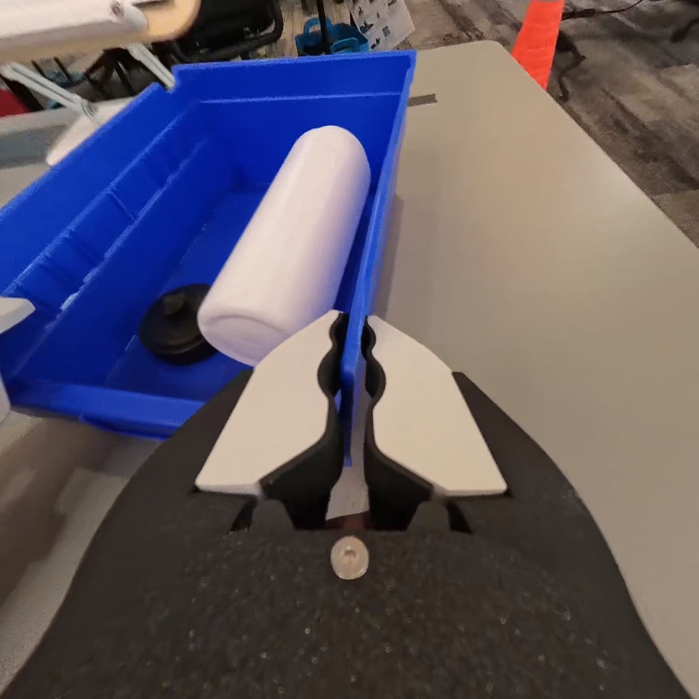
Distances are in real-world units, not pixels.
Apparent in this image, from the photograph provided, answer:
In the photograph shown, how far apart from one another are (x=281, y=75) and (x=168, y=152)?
0.377ft

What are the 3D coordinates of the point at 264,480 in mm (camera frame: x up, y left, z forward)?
(-27, 17, 64)

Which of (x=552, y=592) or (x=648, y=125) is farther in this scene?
(x=648, y=125)

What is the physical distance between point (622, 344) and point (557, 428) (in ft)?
0.265

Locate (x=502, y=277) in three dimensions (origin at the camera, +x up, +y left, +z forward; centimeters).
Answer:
(5.8, -12.4, 24.8)

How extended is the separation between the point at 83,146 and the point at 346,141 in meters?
0.177

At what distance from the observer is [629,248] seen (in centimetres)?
24.7

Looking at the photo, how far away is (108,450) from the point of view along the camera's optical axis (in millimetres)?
213

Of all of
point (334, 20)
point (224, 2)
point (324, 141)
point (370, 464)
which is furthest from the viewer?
point (334, 20)

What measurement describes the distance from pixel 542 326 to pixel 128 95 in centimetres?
305.7

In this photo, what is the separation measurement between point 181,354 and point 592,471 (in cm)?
26.2

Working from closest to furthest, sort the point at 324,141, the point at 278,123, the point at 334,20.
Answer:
the point at 324,141 < the point at 278,123 < the point at 334,20

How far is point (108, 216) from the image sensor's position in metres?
0.221

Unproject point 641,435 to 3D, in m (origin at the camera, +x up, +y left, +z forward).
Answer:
(-0.050, -0.171, 0.179)

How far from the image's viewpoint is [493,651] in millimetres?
41

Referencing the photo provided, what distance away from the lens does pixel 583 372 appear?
0.663ft

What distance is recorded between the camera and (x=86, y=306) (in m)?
0.209

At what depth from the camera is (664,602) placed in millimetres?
144

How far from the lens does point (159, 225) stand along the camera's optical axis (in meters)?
0.257

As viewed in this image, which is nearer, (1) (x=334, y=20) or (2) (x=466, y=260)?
(2) (x=466, y=260)

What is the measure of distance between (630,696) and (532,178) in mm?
371

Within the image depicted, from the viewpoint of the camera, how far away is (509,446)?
72 millimetres

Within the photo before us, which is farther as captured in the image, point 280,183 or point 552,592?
point 280,183
